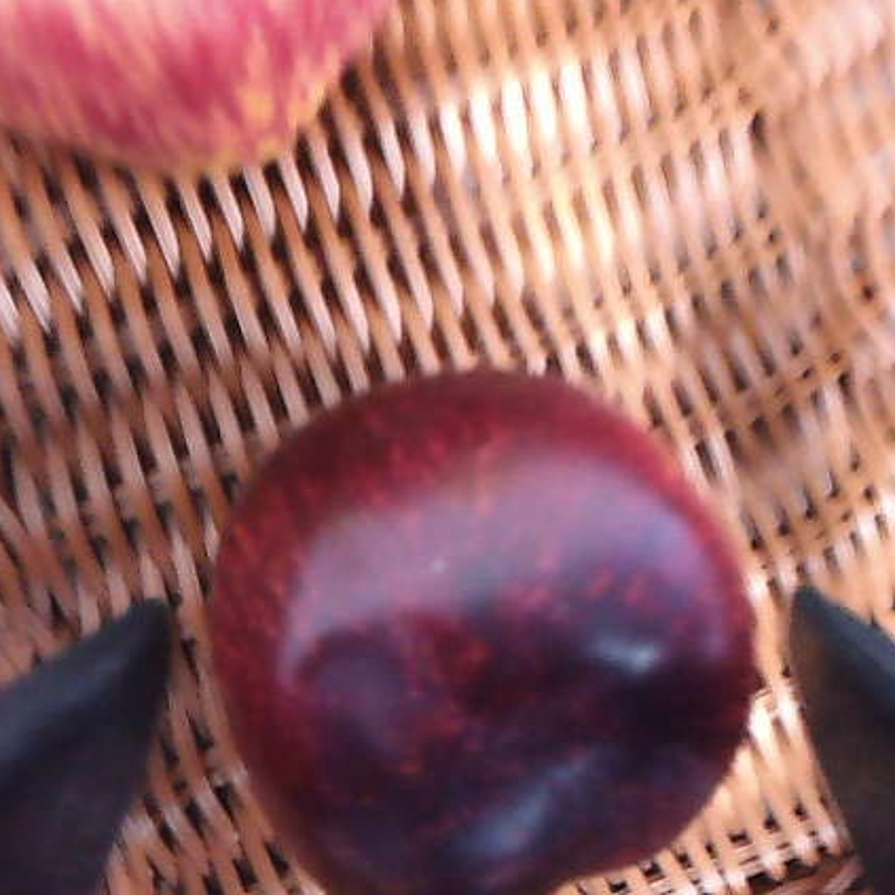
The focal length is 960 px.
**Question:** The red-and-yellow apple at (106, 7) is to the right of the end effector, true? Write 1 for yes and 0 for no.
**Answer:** 0

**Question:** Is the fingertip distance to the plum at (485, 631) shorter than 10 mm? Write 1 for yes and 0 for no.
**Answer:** 0

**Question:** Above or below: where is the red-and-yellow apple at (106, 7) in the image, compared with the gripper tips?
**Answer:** above

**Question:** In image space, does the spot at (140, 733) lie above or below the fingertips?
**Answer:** below

